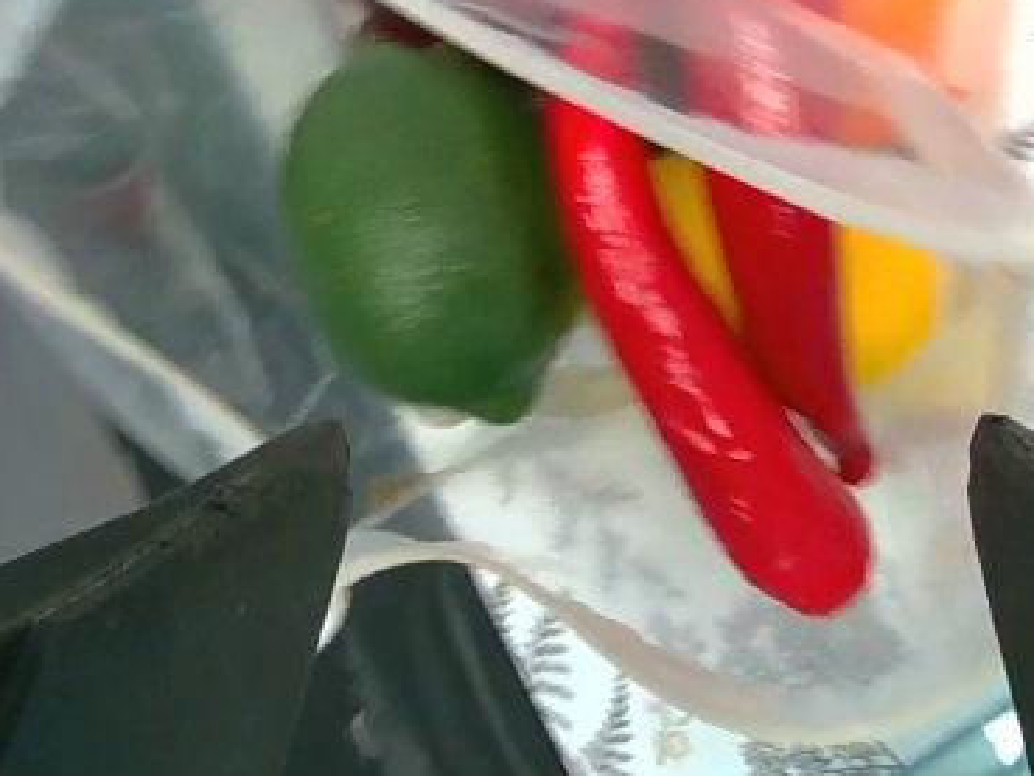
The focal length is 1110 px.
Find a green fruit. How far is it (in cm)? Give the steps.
Position in the image: (416, 175)
Opposite edges: (383, 43), (466, 412)
Size in pixels = √((466 - 383)² + (412 - 43)²) = 378 px
Actual size ≈ 8.4 cm
Depth = focal length × actual size / size in pixels = 1110 × 8.4 / 378 = 24.7 cm
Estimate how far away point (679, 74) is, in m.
0.203
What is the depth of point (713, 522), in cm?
22.5
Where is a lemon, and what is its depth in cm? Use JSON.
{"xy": [895, 281], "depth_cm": 24.1}
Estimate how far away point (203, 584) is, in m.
0.102
